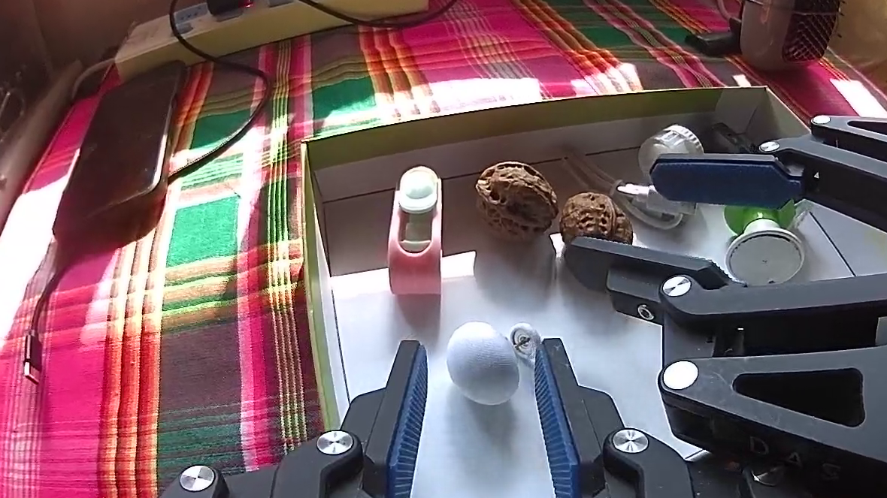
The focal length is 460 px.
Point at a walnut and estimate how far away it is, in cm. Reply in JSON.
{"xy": [518, 204], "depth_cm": 16.8}
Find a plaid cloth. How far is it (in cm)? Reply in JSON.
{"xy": [176, 340], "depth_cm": 15.1}
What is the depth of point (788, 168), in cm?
12.5
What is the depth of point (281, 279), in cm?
17.0
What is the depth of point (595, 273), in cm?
14.0
